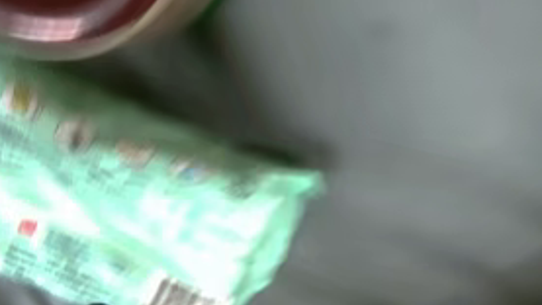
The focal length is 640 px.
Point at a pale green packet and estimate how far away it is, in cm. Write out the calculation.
Pixel: (65, 188)
Opposite edges: (62, 297), (139, 109)
Span in the image = sqrt((139 - 62)^2 + (297 - 109)^2) = 203 px
Real span ≈ 6.9 cm
Depth = focal length * real span / span in the image = 640 * 6.9 / 203 = 21.8 cm
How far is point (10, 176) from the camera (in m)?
0.20
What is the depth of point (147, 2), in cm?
14.1
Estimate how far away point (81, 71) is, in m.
0.23
